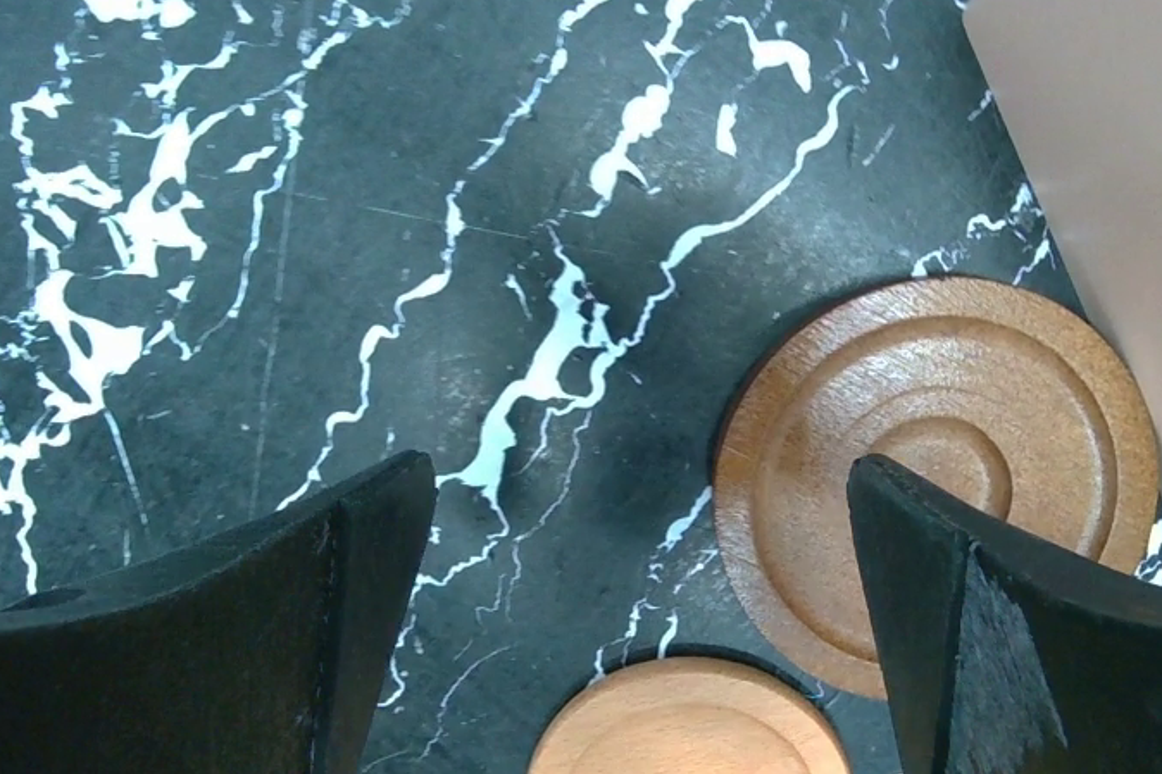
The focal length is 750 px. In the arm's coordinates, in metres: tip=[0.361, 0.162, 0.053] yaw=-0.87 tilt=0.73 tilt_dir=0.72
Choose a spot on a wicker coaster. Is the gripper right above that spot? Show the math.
Wicker coaster: at (950, 374)
Where the gripper would land: (644, 428)
Gap right in the picture ≈ 0.074 m
Gap up in the picture ≈ 0.015 m
Picture right, in the arm's axes = (cos(yaw), sin(yaw)) = (cos(-0.87), sin(-0.87)) = (0.645, -0.764)
Picture up, in the arm's axes = (-sin(yaw), cos(yaw)) = (0.764, 0.645)
Move = gap right · picture right + gap up · picture up = 0.074 · (0.645, -0.764) + 0.015 · (0.764, 0.645) = (0.059, -0.047) m
Goal = tip + move = (0.361, 0.162) + (0.059, -0.047) = (0.420, 0.115) m
Distance to move = √(0.059² + (-0.047)²) = 0.075 m
Lined up (within 0.02 m)? 0.075 ≥ 0.02, so no
